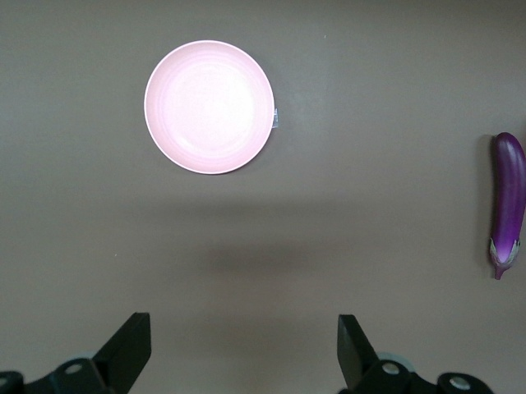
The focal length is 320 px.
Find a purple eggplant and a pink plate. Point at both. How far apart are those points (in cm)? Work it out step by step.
Purple eggplant: at (510, 162), depth ≈ 49.8 cm
Pink plate: at (209, 98), depth ≈ 49.9 cm
Difference across the image ≈ 48.6 cm
Depth difference = 49.9 − 49.8 = 0.1 cm
Straight-line distance = √(difference across the image² + depth difference²) = √(48.6² + 0.1²) = 48.6 cm
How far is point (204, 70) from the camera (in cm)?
49.1
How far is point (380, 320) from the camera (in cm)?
56.9
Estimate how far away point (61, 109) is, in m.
0.504
